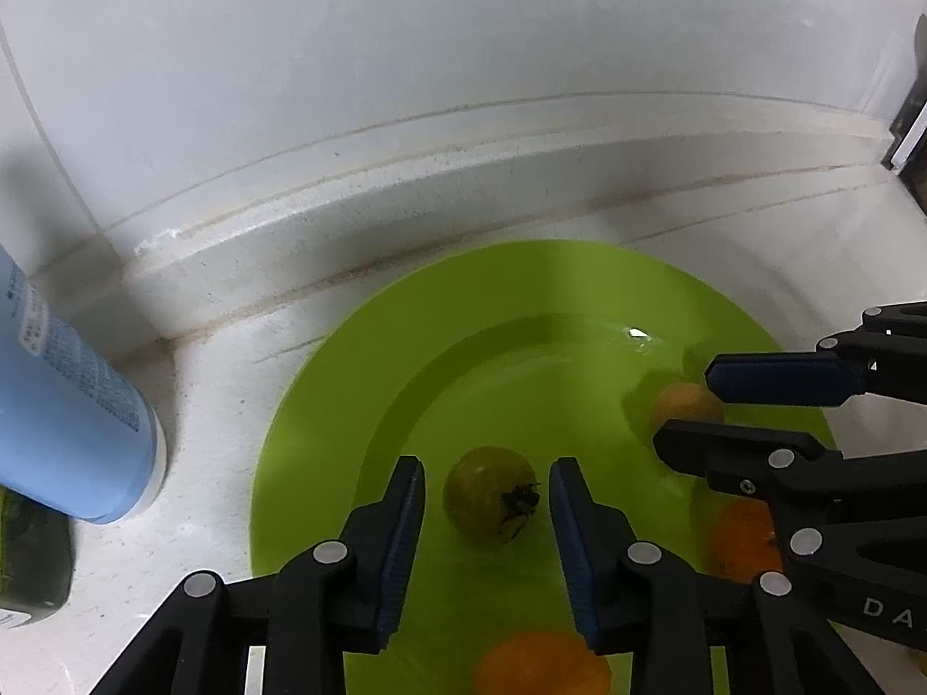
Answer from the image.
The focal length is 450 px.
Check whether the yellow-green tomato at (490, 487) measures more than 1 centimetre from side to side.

yes

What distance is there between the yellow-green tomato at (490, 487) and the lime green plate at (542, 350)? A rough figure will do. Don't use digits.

seven centimetres

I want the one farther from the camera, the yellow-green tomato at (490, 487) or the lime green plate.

the lime green plate

